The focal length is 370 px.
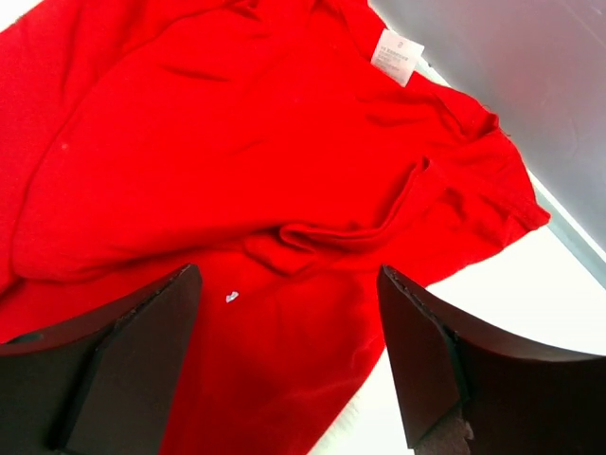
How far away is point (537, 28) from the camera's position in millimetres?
205

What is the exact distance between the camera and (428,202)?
0.652ft

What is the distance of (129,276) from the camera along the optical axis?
0.559 ft

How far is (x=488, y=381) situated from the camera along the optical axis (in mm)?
61

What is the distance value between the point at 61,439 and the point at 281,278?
125 mm

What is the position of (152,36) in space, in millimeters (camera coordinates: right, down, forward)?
(-81, -106, 199)

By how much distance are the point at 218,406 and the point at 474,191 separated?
0.171 meters

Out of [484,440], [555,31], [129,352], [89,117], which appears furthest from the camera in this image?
[555,31]

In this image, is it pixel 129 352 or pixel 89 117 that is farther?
pixel 89 117

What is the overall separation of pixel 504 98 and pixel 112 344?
262 millimetres

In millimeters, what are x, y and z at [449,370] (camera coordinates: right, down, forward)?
(31, 29, 77)

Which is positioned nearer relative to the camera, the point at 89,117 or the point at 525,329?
the point at 89,117

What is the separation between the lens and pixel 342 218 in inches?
7.61

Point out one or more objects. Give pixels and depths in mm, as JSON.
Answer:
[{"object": "white label", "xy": [396, 57], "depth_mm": 215}]

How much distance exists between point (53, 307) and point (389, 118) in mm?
200

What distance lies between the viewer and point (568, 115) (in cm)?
22.0

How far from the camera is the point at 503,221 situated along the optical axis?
0.204 metres

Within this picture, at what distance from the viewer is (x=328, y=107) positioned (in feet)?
0.682
